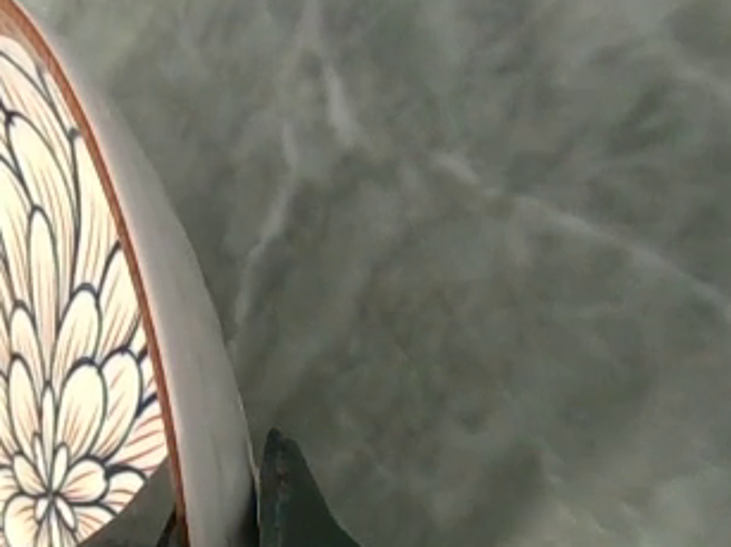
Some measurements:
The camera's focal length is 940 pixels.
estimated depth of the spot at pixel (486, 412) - 7.9 in.
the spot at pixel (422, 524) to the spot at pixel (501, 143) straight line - 3.3 in.
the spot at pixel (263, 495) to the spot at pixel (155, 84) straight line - 6.4 in.
